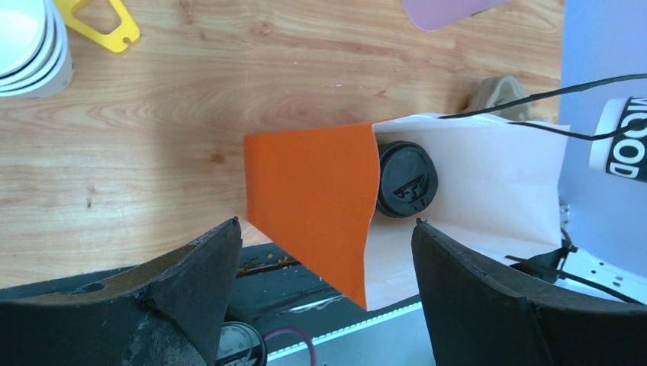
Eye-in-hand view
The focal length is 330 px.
Query: How far to the left or right of where the gripper is pointing is the lid at <407, 171>?
(A) 89 millimetres to the right (B) 89 millimetres to the left
Result: A
Query: how far forward must the claw go to be level with the lid at <407, 171>
(A) 97 millimetres (B) 168 millimetres
Result: B
